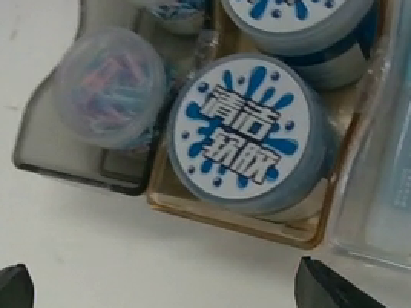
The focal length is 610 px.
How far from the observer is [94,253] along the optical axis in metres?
0.345

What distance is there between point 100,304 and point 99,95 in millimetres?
121

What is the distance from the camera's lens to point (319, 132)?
0.777 feet

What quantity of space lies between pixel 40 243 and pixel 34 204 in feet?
0.080

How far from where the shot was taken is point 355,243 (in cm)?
25.1

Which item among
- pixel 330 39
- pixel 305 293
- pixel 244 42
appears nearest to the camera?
pixel 305 293

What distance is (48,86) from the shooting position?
1.008 ft

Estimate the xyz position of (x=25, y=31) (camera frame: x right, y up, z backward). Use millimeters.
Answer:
(-118, 80, -399)

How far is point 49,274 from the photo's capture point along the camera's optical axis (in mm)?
355

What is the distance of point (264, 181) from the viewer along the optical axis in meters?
0.234

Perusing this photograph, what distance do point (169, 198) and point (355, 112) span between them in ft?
0.275

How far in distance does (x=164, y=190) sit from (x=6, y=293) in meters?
0.139

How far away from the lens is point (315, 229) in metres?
0.231

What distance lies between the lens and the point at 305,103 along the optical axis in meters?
0.233

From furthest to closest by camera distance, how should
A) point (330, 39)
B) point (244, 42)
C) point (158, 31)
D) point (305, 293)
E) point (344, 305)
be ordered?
point (158, 31) > point (244, 42) > point (330, 39) > point (305, 293) > point (344, 305)

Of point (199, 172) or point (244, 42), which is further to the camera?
point (244, 42)

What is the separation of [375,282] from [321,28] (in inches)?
4.76

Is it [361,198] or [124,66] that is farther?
[124,66]

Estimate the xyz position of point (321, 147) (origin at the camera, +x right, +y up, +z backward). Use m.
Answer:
(0.045, 0.002, -0.239)

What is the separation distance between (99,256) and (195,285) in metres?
0.063

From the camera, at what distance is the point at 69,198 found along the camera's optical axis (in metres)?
0.359

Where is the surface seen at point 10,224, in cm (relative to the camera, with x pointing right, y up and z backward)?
(-12.3, -4.4, -37.4)

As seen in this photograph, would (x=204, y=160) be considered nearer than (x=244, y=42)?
Yes
